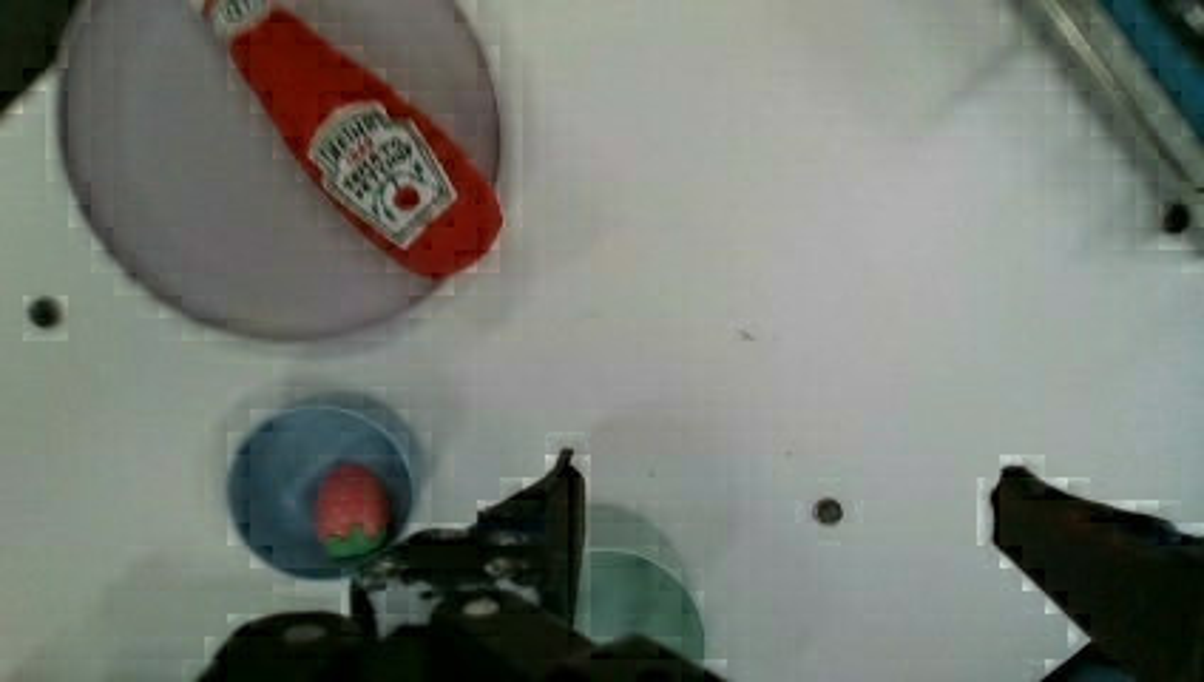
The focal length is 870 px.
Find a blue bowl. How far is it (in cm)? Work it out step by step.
Pixel: (364, 444)
Endpoints: (228, 487), (413, 487)
Size in pixels = 413 - 228 = 185 px
Physical size ~ 9.8 cm
Distance = focal length * physical size / size in pixels = 870 * 9.8 / 185 = 46.1 cm
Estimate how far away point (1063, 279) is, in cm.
52.3
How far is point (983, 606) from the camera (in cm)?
50.5
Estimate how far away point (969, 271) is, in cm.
52.6
